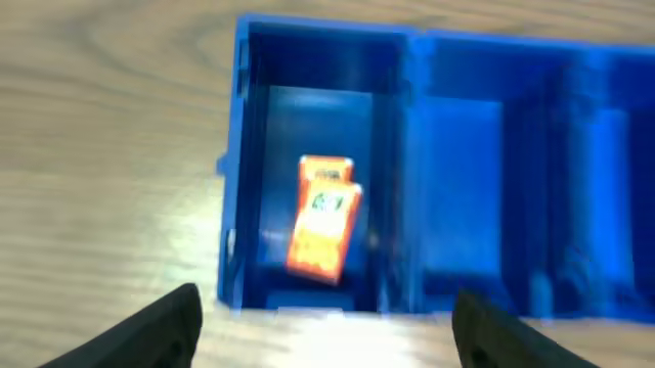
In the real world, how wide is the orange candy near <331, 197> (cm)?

3.4

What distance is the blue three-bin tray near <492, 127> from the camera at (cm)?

27.1

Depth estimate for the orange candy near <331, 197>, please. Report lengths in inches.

8.3

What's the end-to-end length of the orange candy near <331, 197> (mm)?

62

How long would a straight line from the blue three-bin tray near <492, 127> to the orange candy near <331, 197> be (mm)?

157

